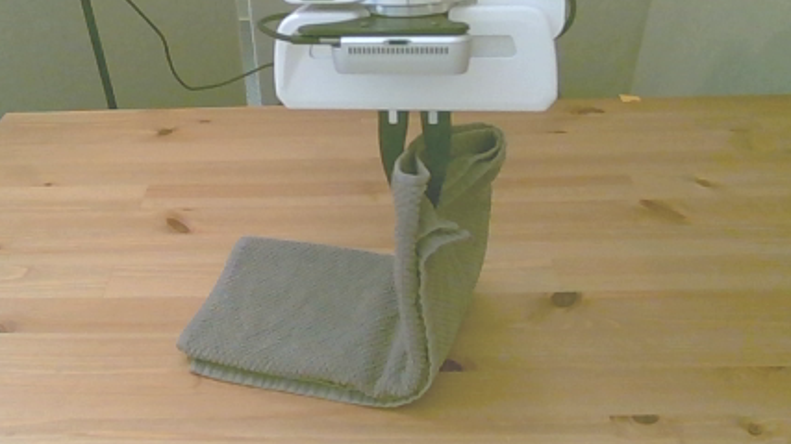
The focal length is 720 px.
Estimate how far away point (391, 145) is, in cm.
53.2
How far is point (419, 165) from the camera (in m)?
0.533
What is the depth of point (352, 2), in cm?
48.6
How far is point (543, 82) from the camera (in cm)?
48.1
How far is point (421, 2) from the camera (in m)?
0.471
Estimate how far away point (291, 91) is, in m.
0.526
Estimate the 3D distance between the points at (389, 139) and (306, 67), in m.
0.081
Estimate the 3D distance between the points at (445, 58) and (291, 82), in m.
0.113
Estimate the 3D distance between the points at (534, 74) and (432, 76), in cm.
6.8
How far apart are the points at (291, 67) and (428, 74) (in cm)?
9.9
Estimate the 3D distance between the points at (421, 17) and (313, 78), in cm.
9.2
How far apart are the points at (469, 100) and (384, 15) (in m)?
0.085
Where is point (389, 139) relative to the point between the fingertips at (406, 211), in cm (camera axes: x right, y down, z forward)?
-1.6, -5.6, -3.2
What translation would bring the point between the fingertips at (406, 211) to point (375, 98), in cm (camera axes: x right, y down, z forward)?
-2.8, -8.5, -4.8
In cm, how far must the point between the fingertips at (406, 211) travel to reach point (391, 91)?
10.6
